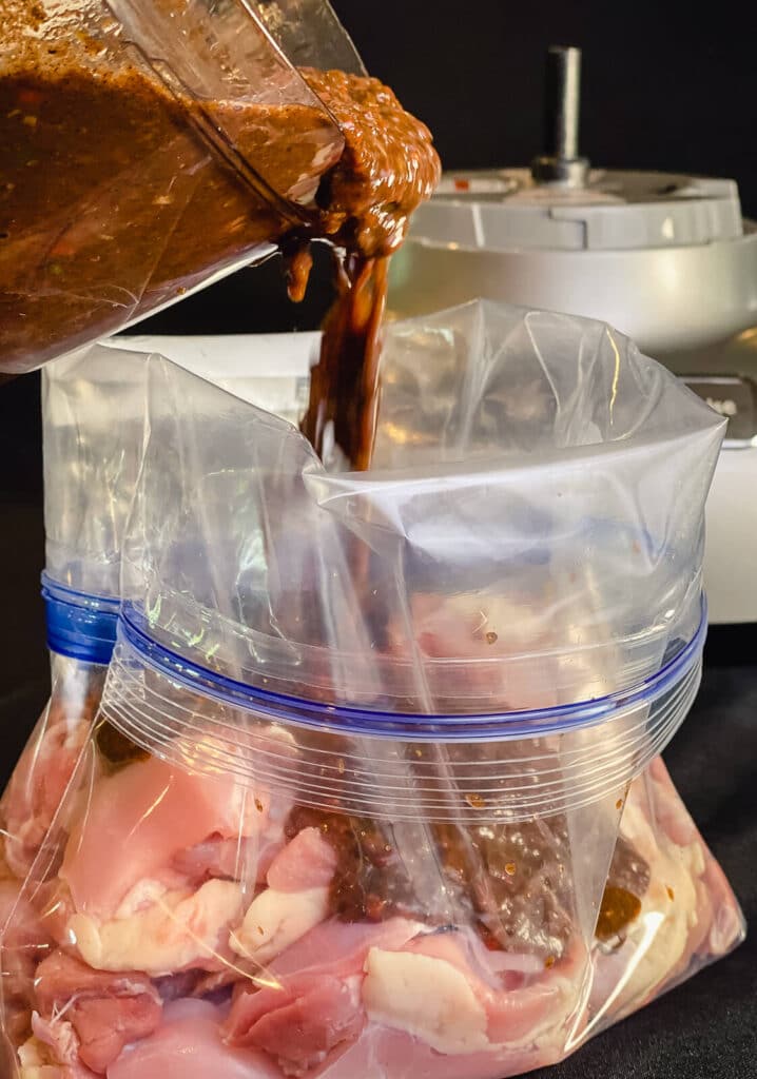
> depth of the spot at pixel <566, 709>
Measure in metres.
0.548 metres
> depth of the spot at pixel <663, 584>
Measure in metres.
0.562 metres
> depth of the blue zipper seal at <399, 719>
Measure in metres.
0.539 metres
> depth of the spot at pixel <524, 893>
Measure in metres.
0.564 metres
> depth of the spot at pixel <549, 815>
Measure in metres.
0.561 metres
